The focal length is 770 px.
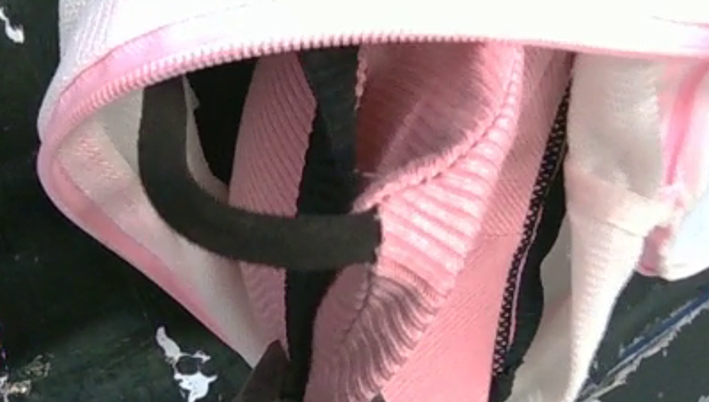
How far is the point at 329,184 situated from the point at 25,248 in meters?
0.109

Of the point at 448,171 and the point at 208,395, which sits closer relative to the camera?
the point at 448,171

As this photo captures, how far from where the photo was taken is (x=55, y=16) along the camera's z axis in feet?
0.553

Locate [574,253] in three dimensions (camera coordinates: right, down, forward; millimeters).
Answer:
(56, 14, 199)

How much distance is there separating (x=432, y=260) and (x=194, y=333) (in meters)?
0.137

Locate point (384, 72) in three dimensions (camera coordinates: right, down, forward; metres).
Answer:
(0.004, -0.017, 0.106)

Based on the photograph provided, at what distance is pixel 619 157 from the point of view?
18.5cm

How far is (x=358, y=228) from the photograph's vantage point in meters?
0.082

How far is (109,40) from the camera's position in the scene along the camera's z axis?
0.311ft

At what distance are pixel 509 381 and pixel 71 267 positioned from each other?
0.389 ft

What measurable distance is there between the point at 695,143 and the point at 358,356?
15.2 centimetres

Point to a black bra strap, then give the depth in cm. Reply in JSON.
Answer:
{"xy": [322, 226], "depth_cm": 8.2}

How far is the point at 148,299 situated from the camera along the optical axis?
19.7 cm

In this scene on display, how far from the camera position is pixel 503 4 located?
96 millimetres

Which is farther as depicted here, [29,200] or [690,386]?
[690,386]

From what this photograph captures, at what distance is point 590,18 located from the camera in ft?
0.345

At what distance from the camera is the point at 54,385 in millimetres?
189
